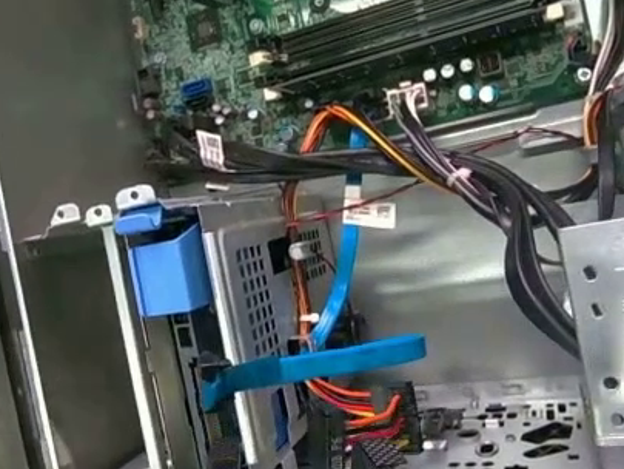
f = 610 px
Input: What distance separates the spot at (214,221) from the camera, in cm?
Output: 23.7 cm
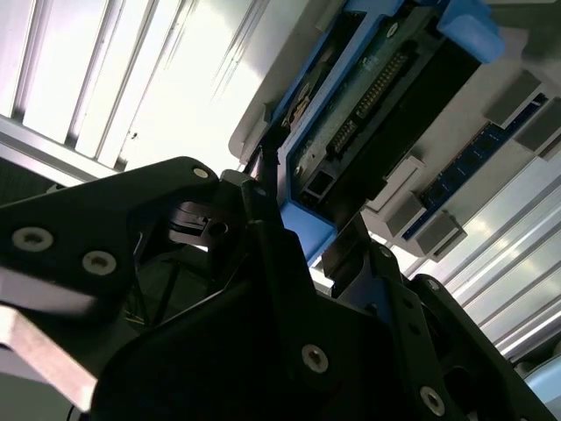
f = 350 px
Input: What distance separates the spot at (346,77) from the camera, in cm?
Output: 13.0 cm
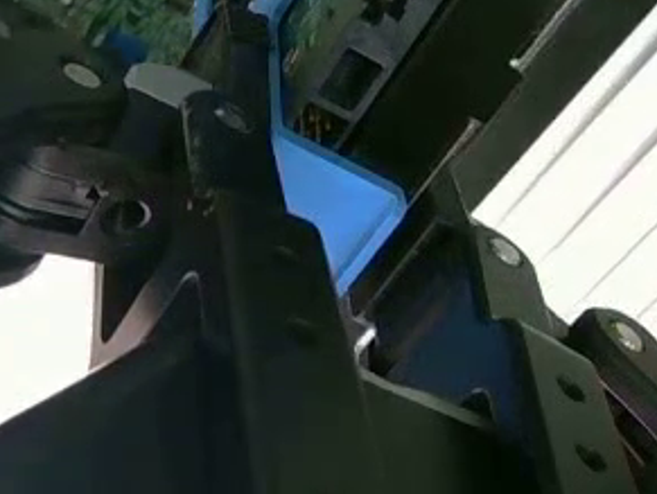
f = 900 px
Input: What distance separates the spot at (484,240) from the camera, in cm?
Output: 12.8 cm
